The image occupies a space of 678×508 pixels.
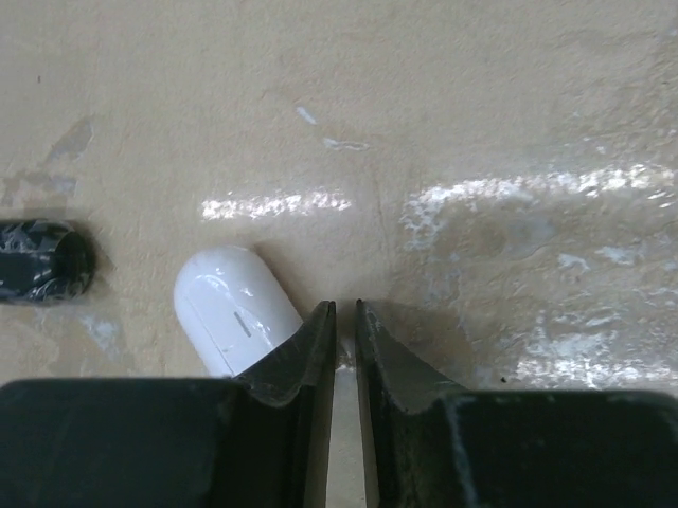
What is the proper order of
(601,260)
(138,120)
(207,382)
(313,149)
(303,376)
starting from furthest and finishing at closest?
1. (138,120)
2. (313,149)
3. (601,260)
4. (303,376)
5. (207,382)

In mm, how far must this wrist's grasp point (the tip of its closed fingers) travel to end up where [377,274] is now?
18

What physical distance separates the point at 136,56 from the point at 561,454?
0.679ft

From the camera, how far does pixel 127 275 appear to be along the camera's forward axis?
7.30 inches

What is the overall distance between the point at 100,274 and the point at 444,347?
15.6 cm

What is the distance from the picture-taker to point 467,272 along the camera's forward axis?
0.459 ft

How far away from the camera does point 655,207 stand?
12.2cm

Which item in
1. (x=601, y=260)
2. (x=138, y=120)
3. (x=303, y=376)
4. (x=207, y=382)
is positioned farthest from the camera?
(x=138, y=120)

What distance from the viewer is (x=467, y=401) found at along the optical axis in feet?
0.110

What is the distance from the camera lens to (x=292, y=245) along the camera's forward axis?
15.9 centimetres

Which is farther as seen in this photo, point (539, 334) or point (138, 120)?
point (138, 120)

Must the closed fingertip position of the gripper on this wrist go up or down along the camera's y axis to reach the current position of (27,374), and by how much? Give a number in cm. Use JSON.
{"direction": "down", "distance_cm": 4.0}

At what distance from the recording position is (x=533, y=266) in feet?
0.437

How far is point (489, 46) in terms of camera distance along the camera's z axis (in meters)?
0.133

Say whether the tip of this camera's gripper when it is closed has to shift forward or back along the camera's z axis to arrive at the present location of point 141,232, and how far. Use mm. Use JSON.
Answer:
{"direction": "forward", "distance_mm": 32}

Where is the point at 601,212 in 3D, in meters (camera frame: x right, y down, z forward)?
(0.078, -0.015, 0.126)

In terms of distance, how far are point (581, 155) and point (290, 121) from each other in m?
0.099

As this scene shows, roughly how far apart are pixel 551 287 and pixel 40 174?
0.749 feet

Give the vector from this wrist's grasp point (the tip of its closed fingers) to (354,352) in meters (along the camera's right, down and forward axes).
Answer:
(0.004, 0.016, 0.005)

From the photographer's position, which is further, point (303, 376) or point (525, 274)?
point (525, 274)

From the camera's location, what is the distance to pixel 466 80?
13.6 centimetres

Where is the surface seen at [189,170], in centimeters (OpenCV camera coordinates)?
(-6.5, -3.7, 17.1)

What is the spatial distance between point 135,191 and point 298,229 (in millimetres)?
80

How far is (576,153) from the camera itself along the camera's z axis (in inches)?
5.01

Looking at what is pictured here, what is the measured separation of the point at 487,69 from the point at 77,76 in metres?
0.177

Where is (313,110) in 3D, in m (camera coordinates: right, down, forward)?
(-0.013, -0.055, 0.153)

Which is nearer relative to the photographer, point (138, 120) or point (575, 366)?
point (575, 366)
